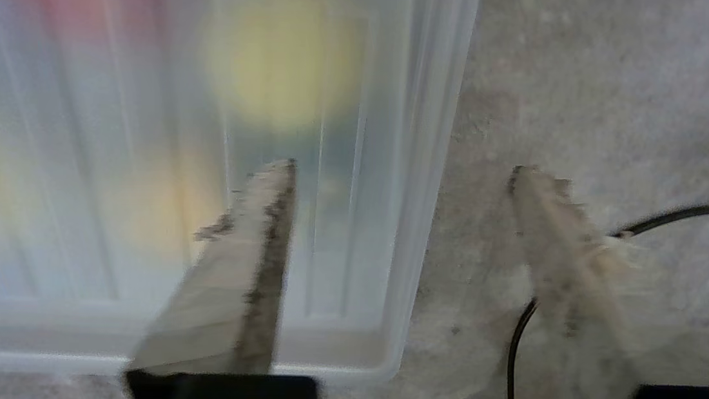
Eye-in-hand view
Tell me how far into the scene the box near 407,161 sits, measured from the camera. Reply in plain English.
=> From the look of it, the box near 407,161 is 10.0 in from the camera.
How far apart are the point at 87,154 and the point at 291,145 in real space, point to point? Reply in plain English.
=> Straight-line distance, the point at 87,154 to the point at 291,145: 4.1 in.
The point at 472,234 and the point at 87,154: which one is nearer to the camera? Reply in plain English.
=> Between the point at 472,234 and the point at 87,154, the lens is nearest to the point at 87,154.
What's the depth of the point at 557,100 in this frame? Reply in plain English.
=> The point at 557,100 appears at a camera distance of 9.7 in.
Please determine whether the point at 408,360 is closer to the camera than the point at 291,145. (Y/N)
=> N
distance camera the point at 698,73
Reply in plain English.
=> The picture puts the point at 698,73 at a depth of 9.6 in.
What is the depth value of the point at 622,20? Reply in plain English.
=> Measured from the camera, the point at 622,20 is 8.9 in away.
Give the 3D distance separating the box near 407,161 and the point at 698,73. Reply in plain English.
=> The 3D distance between the box near 407,161 and the point at 698,73 comes to 7.3 in.
